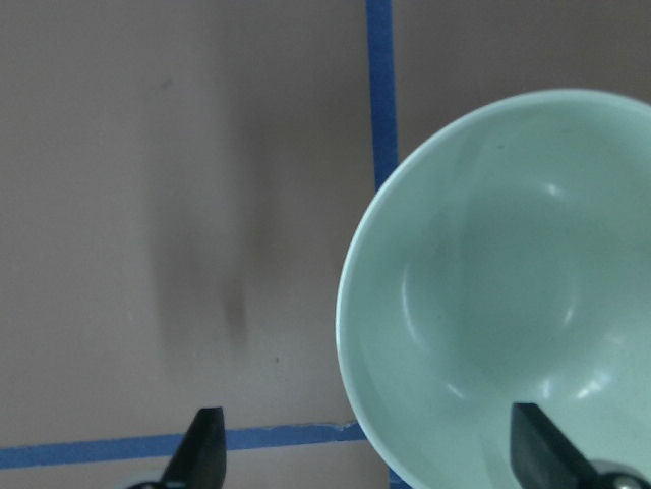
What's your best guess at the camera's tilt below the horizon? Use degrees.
80
